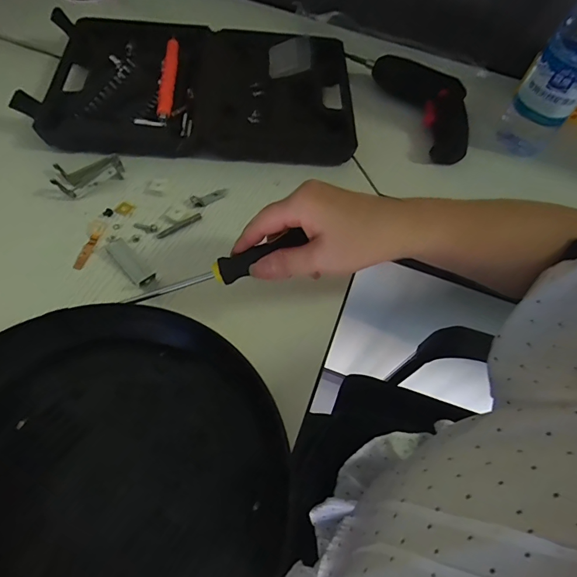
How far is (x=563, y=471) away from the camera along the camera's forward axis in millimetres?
204

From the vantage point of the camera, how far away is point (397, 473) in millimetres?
333

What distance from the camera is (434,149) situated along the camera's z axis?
47.6cm

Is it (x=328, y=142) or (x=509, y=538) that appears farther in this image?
(x=328, y=142)

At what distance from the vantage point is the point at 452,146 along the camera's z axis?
0.476 metres

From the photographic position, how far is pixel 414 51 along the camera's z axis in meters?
0.560

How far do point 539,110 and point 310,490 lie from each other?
0.506 m

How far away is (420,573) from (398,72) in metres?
0.516

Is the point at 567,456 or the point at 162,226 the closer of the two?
the point at 567,456

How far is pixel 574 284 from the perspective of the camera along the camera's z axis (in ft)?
0.895

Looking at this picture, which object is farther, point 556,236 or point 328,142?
point 328,142

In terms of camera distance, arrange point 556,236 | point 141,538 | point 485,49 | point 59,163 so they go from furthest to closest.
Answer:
point 485,49 → point 59,163 → point 556,236 → point 141,538

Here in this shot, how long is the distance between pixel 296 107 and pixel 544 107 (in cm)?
27.1

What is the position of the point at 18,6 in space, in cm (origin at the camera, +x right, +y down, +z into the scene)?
(-37.1, -38.8, 55.8)

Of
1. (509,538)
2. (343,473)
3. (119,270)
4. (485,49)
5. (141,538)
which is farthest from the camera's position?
(485,49)

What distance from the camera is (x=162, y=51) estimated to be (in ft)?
1.658

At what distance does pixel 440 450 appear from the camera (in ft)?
0.896

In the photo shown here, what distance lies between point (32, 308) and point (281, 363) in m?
0.222

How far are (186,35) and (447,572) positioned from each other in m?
0.598

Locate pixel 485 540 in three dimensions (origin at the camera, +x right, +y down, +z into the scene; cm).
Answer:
(9.6, 12.3, 19.9)

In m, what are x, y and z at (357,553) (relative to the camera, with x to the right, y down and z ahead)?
(0.044, 0.170, 0.259)

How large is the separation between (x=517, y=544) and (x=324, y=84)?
0.494 meters

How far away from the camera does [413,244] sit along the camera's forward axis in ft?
0.925
